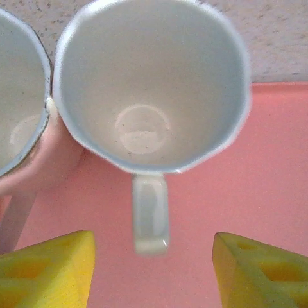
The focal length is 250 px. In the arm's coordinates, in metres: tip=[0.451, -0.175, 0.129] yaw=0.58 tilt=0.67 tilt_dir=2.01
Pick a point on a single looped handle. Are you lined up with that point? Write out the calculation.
Single looped handle: at (151, 215)
Going straight down, the gripper lands at: (151, 241)
Offset right in the picture ≈ 0.001 m
Offset up in the picture ≈ 0.010 m
Picture right, in the arm's axes = (cos(yaw), sin(yaw)) = (cos(0.58), sin(0.58)) = (0.836, 0.548)
Picture up, in the arm's axes = (-sin(yaw), cos(yaw)) = (-0.548, 0.836)
Move = offset right · picture right + offset up · picture up = 0.001 · (0.836, 0.548) + 0.010 · (-0.548, 0.836) = (-0.005, 0.009) m
Goal = tip + move = (0.451, -0.175) + (-0.005, 0.009) = (0.446, -0.166) m
Distance to move = √((-0.005)² + 0.009²) = 0.010 m
Lined up (within 0.02 m)? 0.010 < 0.02, so yes
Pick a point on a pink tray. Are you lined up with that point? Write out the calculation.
Pink tray: at (291, 186)
Going straight down, the gripper lands at: (151, 241)
Offset right in the picture ≈ 0.130 m
Offset up in the picture ≈ 0.029 m
Picture right, in the arm's axes = (cos(yaw), sin(yaw)) = (cos(0.58), sin(0.58)) = (0.836, 0.548)
Picture up, in the arm's axes = (-sin(yaw), cos(yaw)) = (-0.548, 0.836)
Move = offset right · picture right + offset up · picture up = 0.130 · (0.836, 0.548) + 0.029 · (-0.548, 0.836) = (0.093, 0.095) m
Goal = tip + move = (0.451, -0.175) + (0.093, 0.095) = (0.544, -0.080) m
Distance to move = √(0.093² + 0.095²) = 0.133 m
Lined up (within 0.02 m)? 0.133 ≥ 0.02, so no
